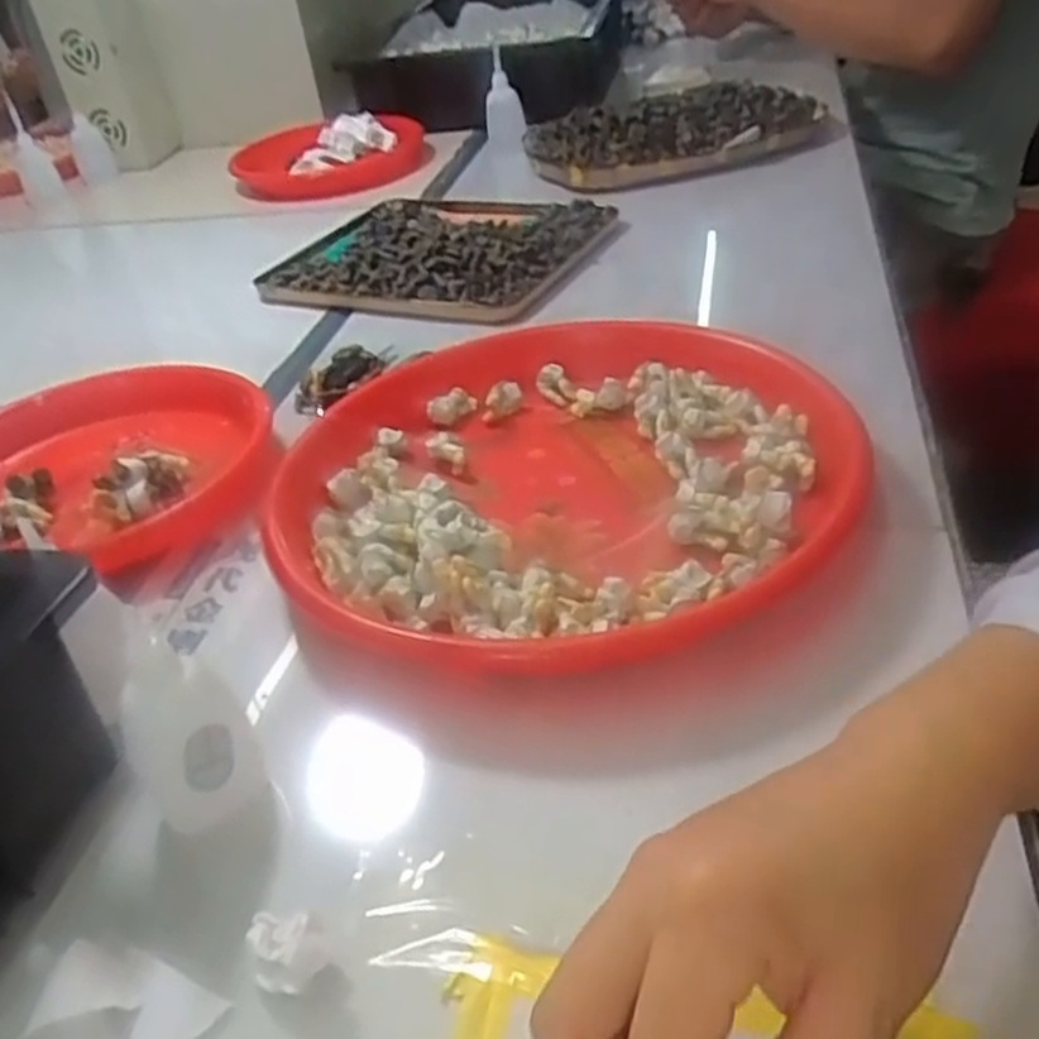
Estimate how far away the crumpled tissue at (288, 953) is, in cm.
30.5
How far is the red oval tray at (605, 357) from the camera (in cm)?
49.0
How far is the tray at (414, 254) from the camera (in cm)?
81.4
